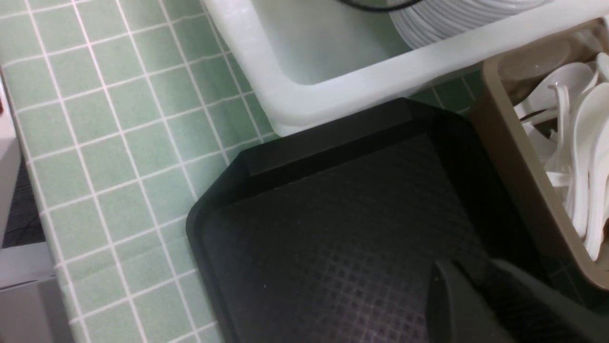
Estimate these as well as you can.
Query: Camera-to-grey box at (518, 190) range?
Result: About 0.407 meters.
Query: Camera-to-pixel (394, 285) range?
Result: About 0.404 meters.
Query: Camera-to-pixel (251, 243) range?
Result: About 0.392 meters.
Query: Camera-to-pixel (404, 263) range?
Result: About 0.412 meters.
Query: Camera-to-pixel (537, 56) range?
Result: About 0.452 meters.
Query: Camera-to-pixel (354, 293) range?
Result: About 0.396 meters.
